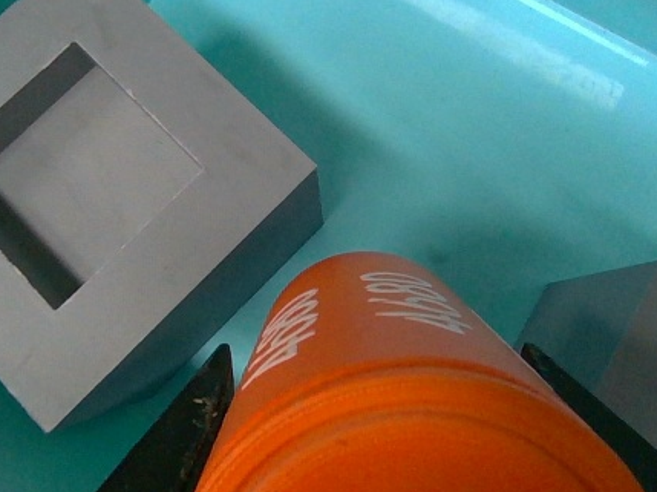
Distance of the spot at pixel column 475, row 348 from camera < 4 cm? (Y/N)
=> N
Tell me the distance between the camera and the spot at pixel column 167, row 140. (in cm)
=> ~16.1 cm
closer to camera: the spot at pixel column 478, row 170 or the spot at pixel column 166, row 305?
=> the spot at pixel column 166, row 305
Checking: how far is the spot at pixel column 115, row 198 from my camera right now (cm)?
=> ~15.9 cm
How far off is the spot at pixel column 166, row 305 from the spot at pixel column 349, row 39 (cm)?
=> ~13.9 cm
Please determine how far apart the spot at pixel column 475, row 348 and the spot at pixel column 167, row 140 are. (in cm)
=> ~11.7 cm
